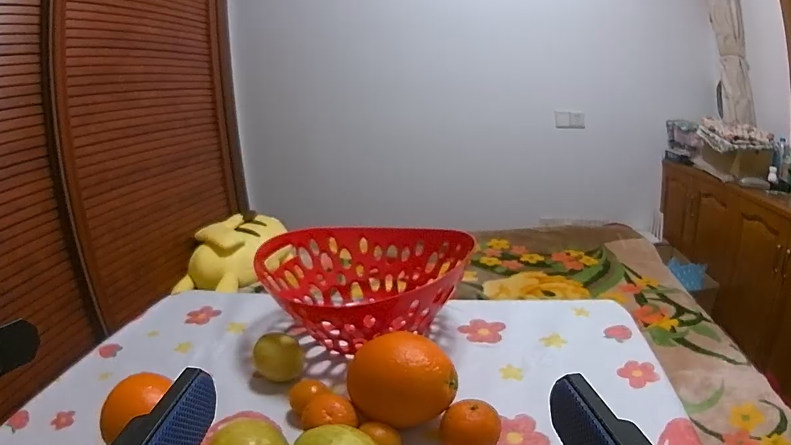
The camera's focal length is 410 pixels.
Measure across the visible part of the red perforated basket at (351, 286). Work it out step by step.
Real span ≈ 18.2 cm
Opposite edges: (266, 290), (454, 290)
Span in the image = 454 − 266 = 188 px
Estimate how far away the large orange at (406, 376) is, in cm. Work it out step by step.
Real span ≈ 8.0 cm
Opposite edges: (354, 403), (447, 356)
Span in the image = √((447 − 354)² + (403 − 356)²) = 104 px
Depth = focal length × real span ÷ span in the image = 410 × 8.0 ÷ 104 = 31.5 cm
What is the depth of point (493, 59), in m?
1.947
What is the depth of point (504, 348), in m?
0.418
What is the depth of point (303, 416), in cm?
29.8
